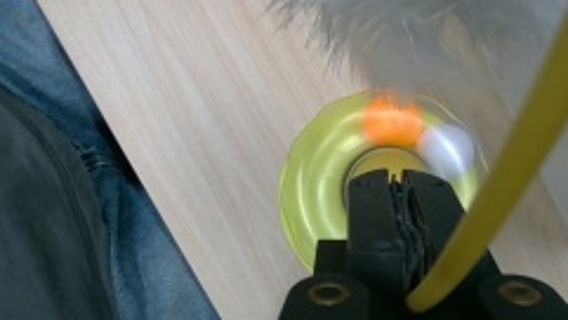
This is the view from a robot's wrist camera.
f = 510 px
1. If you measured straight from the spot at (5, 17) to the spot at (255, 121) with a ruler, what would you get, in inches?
8.8 inches.
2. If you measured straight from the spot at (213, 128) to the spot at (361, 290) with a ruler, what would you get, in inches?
12.8 inches.
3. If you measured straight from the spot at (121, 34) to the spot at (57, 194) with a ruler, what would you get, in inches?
5.1 inches.
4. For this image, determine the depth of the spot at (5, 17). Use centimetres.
44.1 centimetres.
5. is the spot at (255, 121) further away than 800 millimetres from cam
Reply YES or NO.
NO.
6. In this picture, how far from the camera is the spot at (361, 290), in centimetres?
7.4 centimetres.
